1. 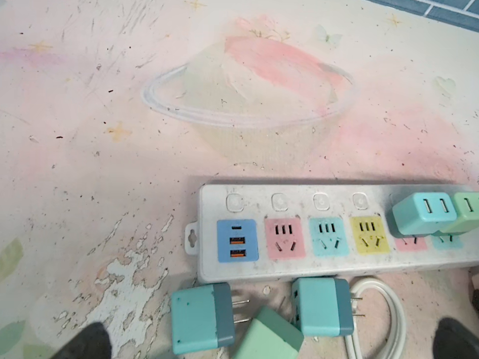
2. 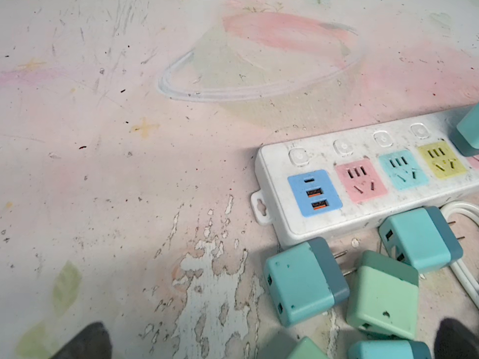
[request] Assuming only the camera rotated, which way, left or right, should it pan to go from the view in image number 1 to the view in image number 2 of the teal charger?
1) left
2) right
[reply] 1
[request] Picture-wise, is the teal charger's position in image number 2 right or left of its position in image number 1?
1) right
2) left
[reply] 1
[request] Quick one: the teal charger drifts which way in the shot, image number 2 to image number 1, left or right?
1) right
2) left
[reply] 2
